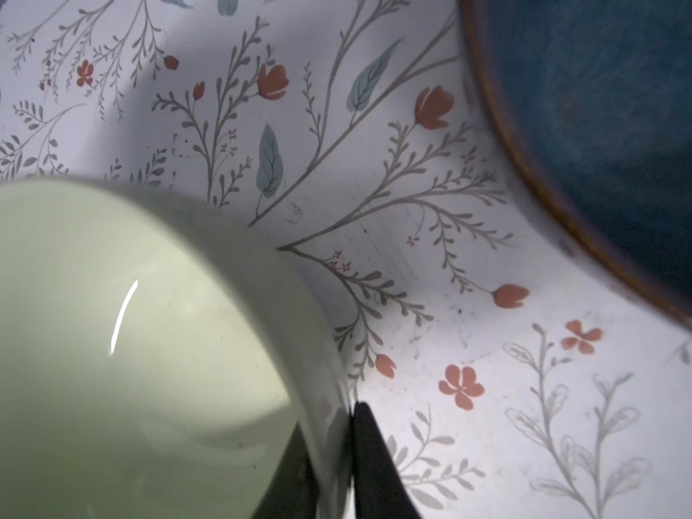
[request] Can you see whether pixel 313,255 or pixel 504,248 is farther from the camera? Answer in JSON.
[reply] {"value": "pixel 313,255"}
[request] Compute the depth of pixel 657,122 in camera coordinates. Measure in centimeters. Answer in JSON.
[reply] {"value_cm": 9.2}
[request] What distance is pixel 645,20 from the camera at? Measure in centimeters. Answer in JSON.
[reply] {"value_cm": 9.0}
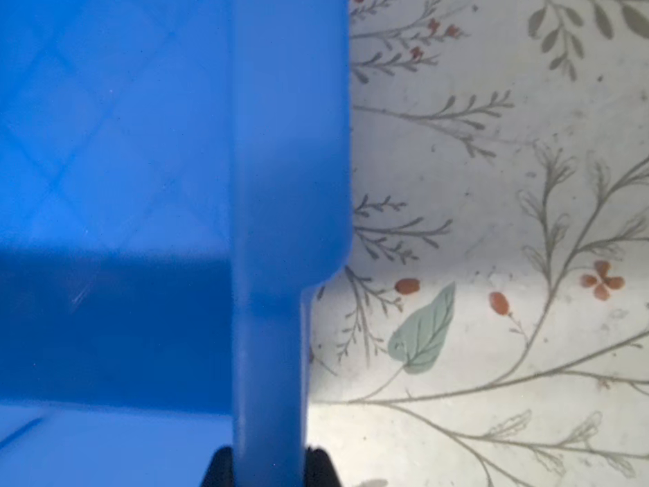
[request] Compute the depth of pixel 111,157 in camera coordinates. Measure in centimeters. Answer in JSON.
[reply] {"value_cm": 16.7}
[request] What distance is pixel 515,218 from the camera at? Measure in centimeters. Answer in JSON.
[reply] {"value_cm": 16.8}
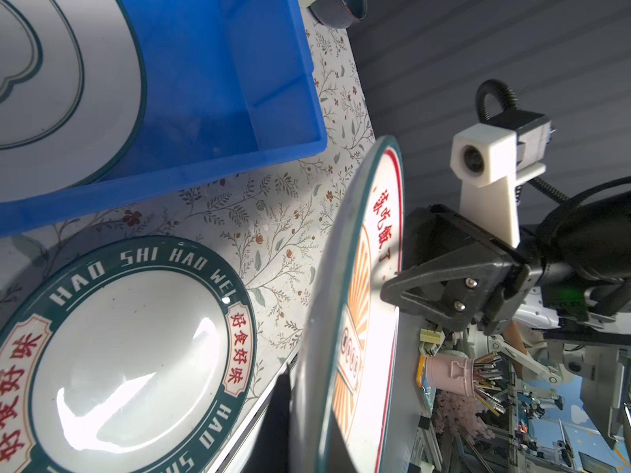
[request] Compute the depth of pixel 574,144 in camera coordinates. Measure in centimeters. Answer in JSON.
[reply] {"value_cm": 53.4}
[request] What distance is pixel 217,227 from the camera at? Measure in centimeters. Answer in JSON.
[reply] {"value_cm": 28.7}
